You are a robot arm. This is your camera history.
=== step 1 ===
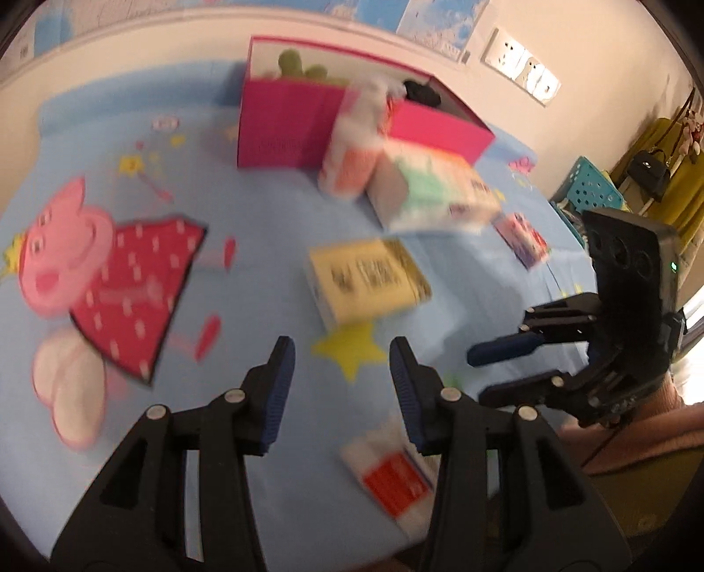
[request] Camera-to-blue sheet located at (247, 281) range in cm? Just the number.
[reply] 17.0
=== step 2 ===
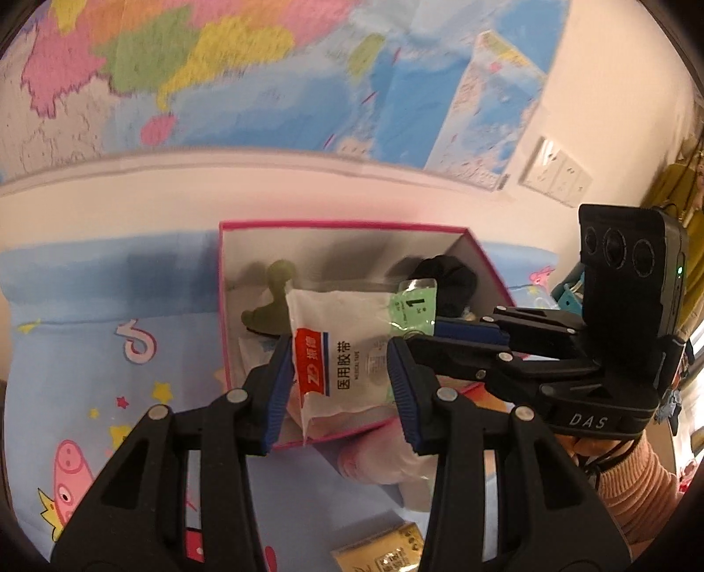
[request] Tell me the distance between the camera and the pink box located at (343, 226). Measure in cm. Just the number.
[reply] 25.2
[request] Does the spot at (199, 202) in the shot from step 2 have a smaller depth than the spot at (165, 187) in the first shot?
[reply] No
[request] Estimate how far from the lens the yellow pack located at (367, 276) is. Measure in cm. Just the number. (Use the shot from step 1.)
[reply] 16.9
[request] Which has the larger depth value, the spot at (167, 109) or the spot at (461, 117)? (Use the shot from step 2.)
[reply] spot at (461, 117)
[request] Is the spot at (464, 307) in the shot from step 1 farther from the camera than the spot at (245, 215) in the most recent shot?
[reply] No
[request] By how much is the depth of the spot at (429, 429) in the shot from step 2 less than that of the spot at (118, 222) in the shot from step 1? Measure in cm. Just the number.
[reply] 9.4
